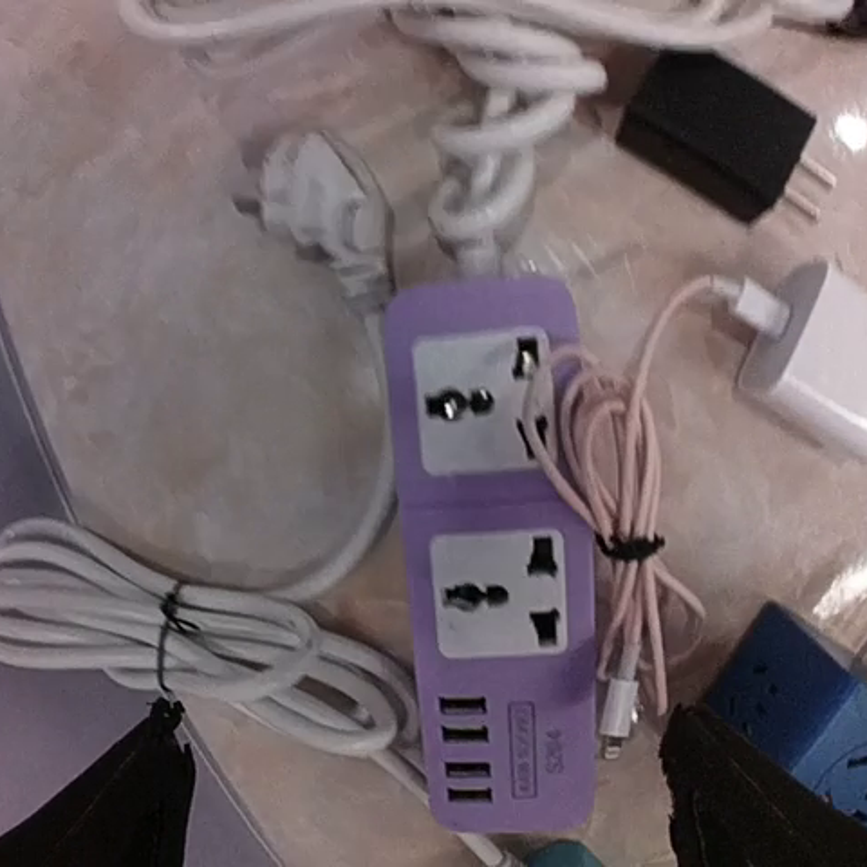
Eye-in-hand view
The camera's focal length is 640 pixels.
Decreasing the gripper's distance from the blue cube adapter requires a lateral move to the right.
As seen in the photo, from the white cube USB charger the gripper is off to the left.
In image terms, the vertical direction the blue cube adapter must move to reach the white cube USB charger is up.
